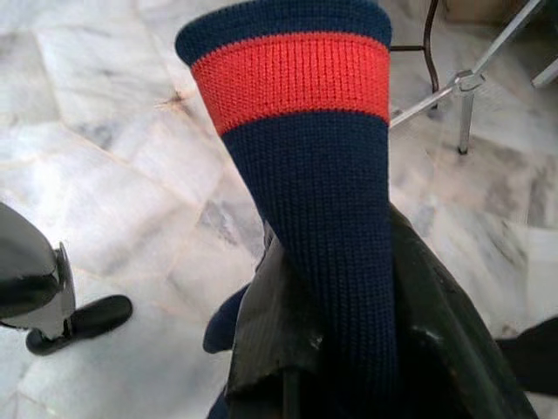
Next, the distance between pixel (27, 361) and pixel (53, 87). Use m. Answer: 0.667 m
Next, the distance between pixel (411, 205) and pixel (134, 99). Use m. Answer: 0.809 m
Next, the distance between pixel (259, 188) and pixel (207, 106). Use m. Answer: 0.019 m
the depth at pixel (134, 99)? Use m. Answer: 0.954 m
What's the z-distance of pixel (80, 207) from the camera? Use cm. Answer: 79.7 cm
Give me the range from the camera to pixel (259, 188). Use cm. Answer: 6.2 cm
